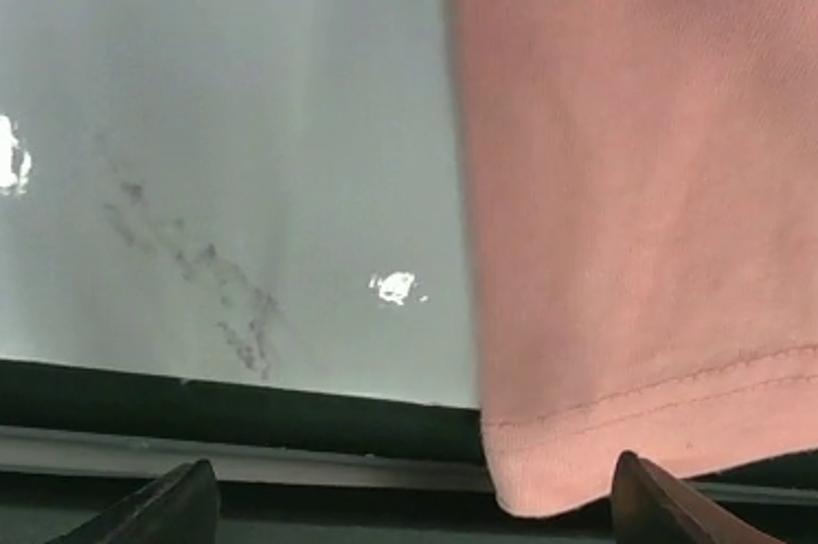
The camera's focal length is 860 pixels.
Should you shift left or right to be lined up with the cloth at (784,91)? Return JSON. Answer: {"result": "right"}
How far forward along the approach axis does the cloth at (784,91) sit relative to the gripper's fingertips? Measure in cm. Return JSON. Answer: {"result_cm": 3.9}
